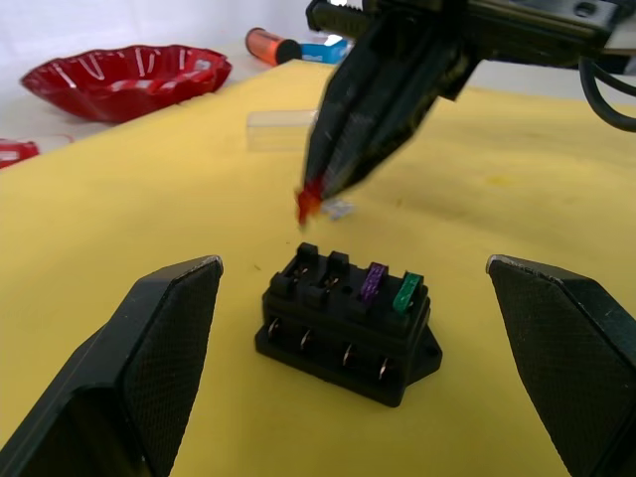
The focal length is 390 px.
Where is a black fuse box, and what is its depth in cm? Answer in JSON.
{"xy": [349, 323], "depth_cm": 14.8}
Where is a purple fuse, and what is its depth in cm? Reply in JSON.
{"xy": [371, 282], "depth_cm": 15.2}
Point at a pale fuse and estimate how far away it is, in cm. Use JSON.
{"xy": [341, 208], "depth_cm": 26.3}
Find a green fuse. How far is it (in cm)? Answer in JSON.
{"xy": [405, 294], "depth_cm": 14.5}
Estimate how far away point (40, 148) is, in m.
0.422
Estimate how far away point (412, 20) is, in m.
0.140
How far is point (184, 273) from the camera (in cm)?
8.2
